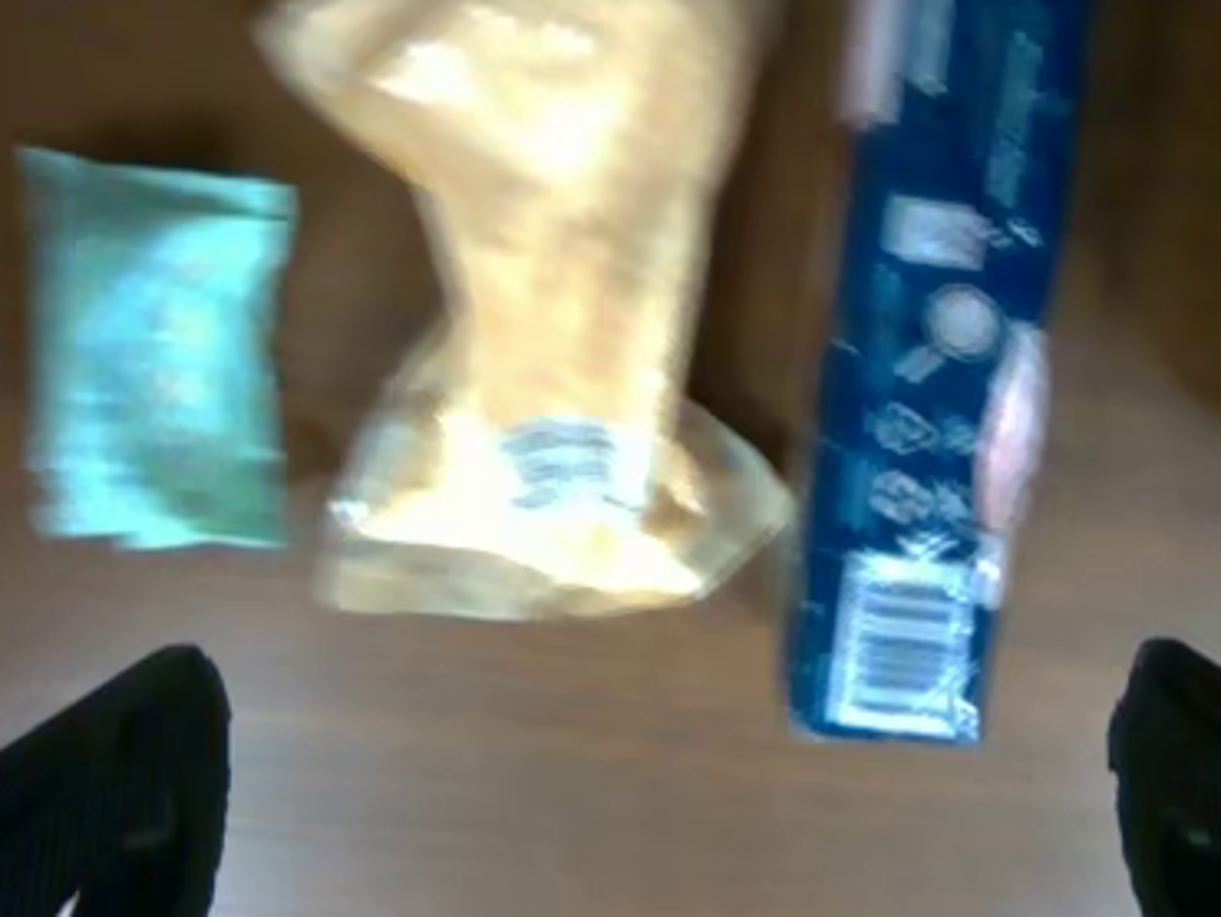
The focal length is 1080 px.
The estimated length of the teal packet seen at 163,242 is 114mm.
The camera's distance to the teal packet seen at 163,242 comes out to 303mm.
